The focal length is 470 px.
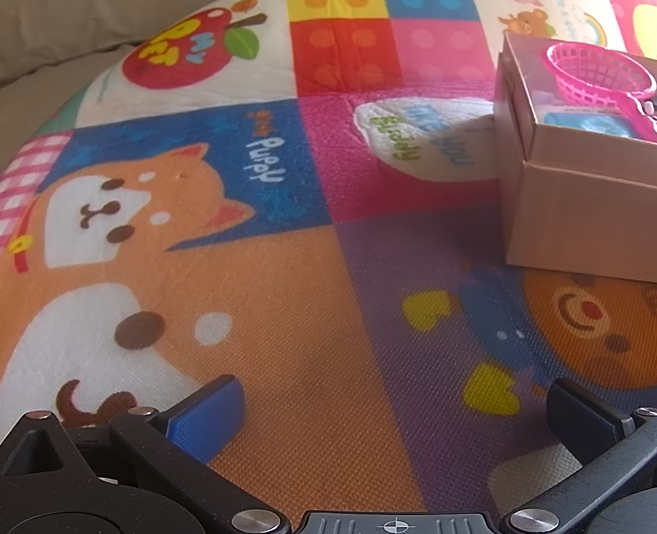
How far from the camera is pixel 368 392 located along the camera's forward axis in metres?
0.160

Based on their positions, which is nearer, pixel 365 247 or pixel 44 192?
pixel 365 247

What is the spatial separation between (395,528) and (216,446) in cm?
7.9

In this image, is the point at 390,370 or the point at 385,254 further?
the point at 385,254

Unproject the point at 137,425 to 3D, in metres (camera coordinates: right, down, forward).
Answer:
(-0.041, 0.033, 0.089)

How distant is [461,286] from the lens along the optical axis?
19.7 centimetres

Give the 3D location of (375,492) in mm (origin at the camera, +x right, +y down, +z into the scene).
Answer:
(13, 68, 131)

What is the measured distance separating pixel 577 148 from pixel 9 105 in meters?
1.106

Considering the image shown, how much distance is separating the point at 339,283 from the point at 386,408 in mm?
67

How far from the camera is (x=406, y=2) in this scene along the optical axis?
43.4cm

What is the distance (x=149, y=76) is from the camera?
1.277ft

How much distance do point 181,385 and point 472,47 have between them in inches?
16.64

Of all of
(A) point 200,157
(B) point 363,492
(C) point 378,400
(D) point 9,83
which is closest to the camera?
(B) point 363,492

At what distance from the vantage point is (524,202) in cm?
18.0

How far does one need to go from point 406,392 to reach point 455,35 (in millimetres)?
402

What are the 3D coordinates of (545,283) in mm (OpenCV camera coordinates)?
(96, 7, 193)

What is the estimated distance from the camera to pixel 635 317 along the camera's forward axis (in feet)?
0.565

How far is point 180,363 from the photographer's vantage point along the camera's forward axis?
0.176 metres

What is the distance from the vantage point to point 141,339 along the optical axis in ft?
0.610

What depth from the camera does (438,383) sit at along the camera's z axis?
0.159m

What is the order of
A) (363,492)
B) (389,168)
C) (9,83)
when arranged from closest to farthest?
(363,492)
(389,168)
(9,83)

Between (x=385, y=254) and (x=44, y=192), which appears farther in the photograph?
(x=44, y=192)

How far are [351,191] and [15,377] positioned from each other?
0.654 ft
